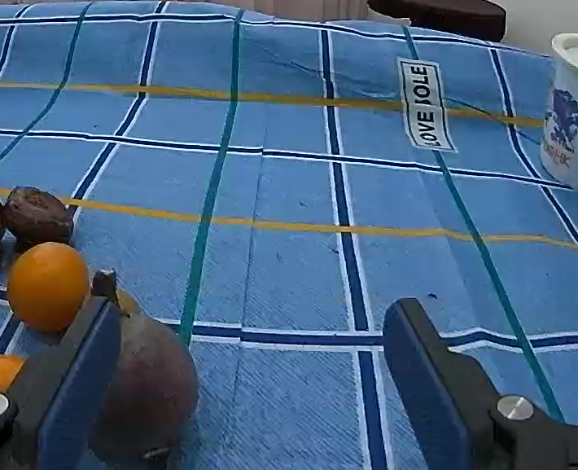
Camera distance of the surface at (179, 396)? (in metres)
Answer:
In this image, the depth of the surface at (179, 396) is roughly 0.147 m.
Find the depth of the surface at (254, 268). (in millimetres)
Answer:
The camera is separated from the surface at (254, 268) by 243 mm.
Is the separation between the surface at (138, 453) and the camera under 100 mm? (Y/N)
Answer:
N
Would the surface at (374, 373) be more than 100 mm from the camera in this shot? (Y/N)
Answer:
Y
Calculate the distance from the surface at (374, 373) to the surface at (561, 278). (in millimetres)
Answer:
The estimated distance from the surface at (561, 278) to the surface at (374, 373) is 131 mm.
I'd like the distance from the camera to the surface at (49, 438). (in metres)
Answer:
In camera coordinates, the surface at (49, 438) has a depth of 0.071 m.
